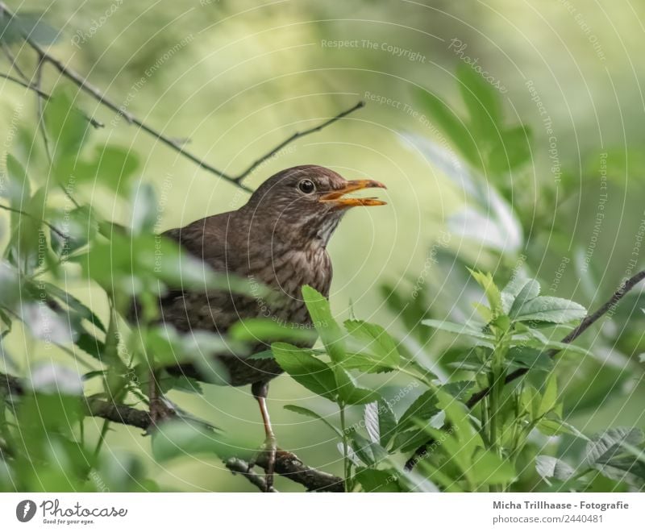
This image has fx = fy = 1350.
the brown bird @ 269,262 grasp width: 7cm
real length of the green leaf @ 152,267: 5cm
nearest to cam (the brown bird @ 269,262|the green leaf @ 152,267): The green leaf
